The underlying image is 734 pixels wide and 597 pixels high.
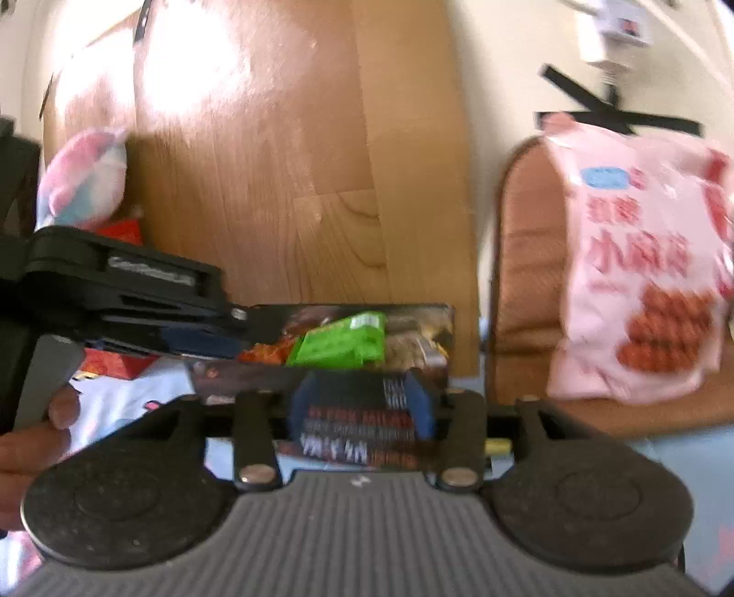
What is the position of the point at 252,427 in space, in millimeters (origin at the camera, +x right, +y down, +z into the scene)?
(-25, 30, 73)

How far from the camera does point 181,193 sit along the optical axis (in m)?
0.375

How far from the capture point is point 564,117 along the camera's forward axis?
0.658 feet

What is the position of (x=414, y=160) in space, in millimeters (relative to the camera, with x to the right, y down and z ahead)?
(49, -124, 290)

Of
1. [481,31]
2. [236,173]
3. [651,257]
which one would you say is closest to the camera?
[651,257]

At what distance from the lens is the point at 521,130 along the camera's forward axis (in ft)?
0.889

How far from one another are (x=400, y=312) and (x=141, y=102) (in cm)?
43.8

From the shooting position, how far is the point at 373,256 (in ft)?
1.136

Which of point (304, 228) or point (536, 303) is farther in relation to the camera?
point (304, 228)

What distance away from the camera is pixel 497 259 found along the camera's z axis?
1.022 feet

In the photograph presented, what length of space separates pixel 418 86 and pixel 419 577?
323 millimetres

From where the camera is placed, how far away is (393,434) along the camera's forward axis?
206 mm

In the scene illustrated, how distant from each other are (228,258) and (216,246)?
0.022 meters

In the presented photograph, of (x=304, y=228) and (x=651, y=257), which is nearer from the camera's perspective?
(x=651, y=257)

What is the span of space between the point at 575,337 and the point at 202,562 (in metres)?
0.290

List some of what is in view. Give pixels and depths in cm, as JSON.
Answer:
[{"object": "pastel soft pillow", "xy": [83, 179], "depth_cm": 28.4}]

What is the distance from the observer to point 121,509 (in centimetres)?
3.9

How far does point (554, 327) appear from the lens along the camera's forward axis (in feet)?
1.007
